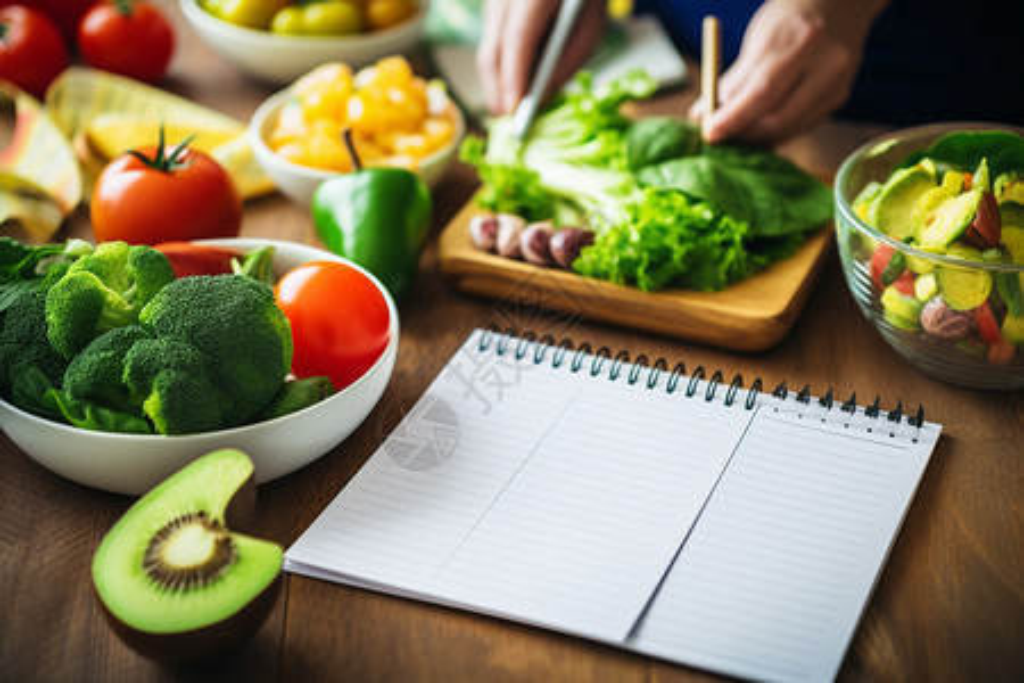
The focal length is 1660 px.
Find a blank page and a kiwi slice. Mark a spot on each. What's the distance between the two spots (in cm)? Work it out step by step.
Blank page: at (526, 490), depth: about 54.4 cm
Kiwi slice: at (187, 563), depth: about 47.9 cm
Difference across the image: about 10.0 cm
Depth difference = 54.4 - 47.9 = 6.5 cm
Total distance = sqrt(difference across the image^2 + depth difference^2) = sqrt(10.0^2 + 6.5^2) = 11.9 cm
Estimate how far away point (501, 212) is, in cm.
67.5
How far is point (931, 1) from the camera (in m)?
0.765
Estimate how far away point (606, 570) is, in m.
0.514
